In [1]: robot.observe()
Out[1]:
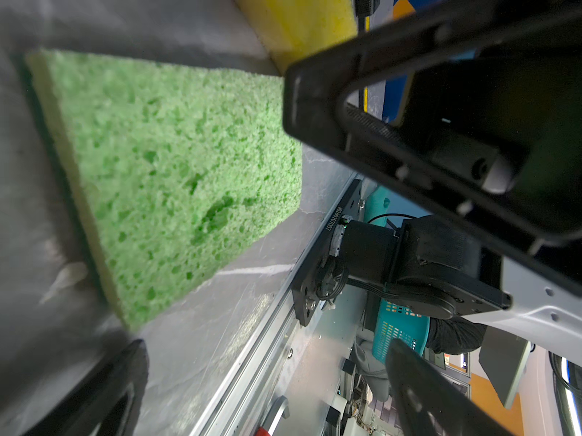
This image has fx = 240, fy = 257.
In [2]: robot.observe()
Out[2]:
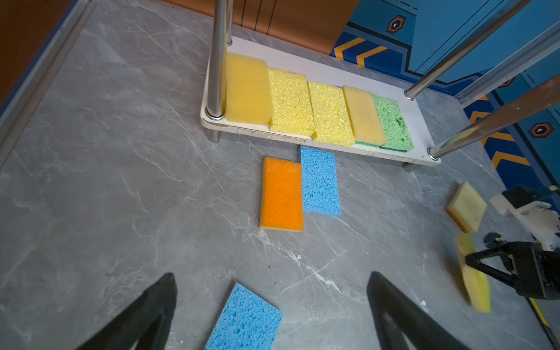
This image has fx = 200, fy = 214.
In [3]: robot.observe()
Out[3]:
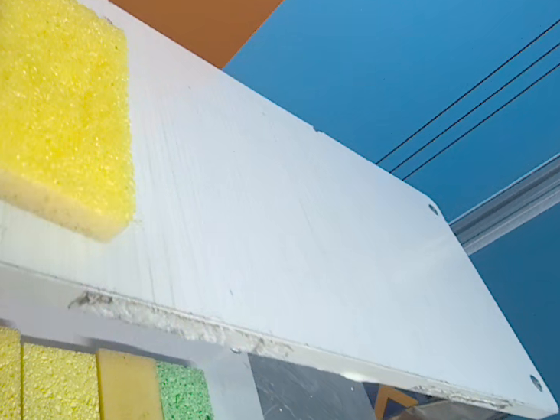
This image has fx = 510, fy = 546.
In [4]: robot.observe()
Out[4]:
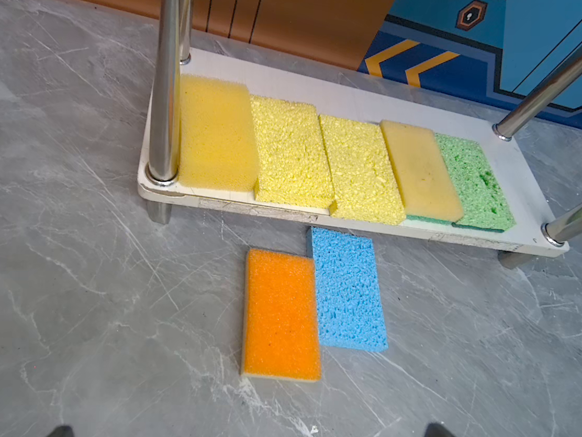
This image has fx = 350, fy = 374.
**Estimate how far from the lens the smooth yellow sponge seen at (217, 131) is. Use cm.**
32.0

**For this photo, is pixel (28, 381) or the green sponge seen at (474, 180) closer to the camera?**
pixel (28, 381)

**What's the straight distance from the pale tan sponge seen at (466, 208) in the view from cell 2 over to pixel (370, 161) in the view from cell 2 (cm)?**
25.7

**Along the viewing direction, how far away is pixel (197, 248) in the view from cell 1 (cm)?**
8.9

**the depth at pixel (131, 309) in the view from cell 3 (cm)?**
18.9

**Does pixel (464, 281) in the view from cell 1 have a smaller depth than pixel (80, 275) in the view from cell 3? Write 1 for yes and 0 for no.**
0

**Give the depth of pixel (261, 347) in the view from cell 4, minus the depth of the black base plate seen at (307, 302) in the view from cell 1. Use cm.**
4.8

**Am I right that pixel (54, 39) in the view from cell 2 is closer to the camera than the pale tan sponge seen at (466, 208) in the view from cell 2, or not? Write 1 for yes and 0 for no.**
1

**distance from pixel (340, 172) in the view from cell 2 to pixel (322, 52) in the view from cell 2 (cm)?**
39.5

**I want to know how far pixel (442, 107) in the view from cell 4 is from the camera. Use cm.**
66.5

